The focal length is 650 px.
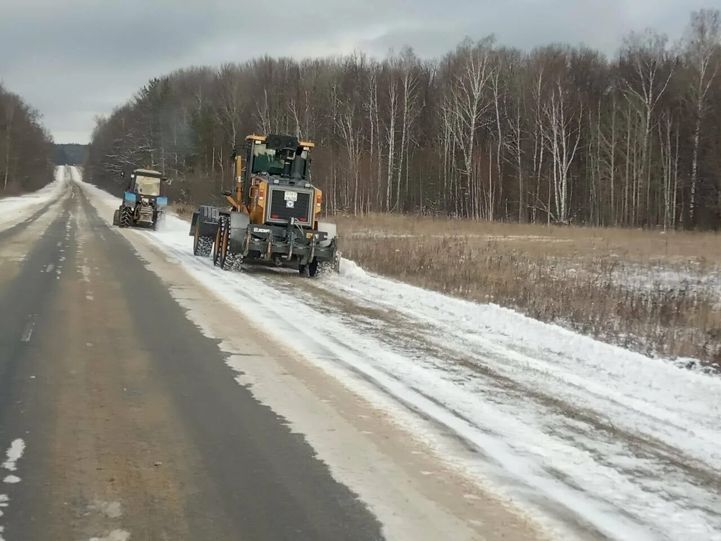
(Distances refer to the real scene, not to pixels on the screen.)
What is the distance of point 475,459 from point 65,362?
4353 millimetres

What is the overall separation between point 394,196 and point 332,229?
38356 millimetres

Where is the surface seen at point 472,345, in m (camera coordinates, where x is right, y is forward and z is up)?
(1.41, 8.14, -0.95)

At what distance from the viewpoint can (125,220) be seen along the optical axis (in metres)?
32.1

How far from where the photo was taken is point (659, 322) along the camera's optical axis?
10.2 metres

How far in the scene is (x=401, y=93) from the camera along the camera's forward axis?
5225 centimetres

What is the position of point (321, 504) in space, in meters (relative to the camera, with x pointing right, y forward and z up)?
(-0.22, 3.69, -1.34)

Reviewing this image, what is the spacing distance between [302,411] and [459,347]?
3177 mm

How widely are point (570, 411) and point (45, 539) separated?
4174 millimetres

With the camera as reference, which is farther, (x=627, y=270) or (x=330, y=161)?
(x=330, y=161)

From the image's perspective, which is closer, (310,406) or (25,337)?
(310,406)

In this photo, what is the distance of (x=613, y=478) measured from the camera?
13.9 ft

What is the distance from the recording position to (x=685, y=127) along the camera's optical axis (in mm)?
41906

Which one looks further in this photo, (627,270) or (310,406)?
(627,270)

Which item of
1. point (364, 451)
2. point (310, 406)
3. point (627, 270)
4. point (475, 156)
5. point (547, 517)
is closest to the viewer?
point (547, 517)

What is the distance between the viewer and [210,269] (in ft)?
51.8

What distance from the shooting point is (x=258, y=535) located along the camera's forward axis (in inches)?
130

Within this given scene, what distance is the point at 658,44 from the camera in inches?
1699

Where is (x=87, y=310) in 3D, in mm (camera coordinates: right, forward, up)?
(-3979, 9430, -587)

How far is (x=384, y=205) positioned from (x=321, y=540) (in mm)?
49827

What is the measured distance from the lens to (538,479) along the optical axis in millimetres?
4137

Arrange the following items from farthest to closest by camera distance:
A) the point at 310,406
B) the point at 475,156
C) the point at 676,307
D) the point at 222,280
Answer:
the point at 475,156 > the point at 222,280 > the point at 676,307 > the point at 310,406

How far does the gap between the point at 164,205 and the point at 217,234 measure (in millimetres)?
16806
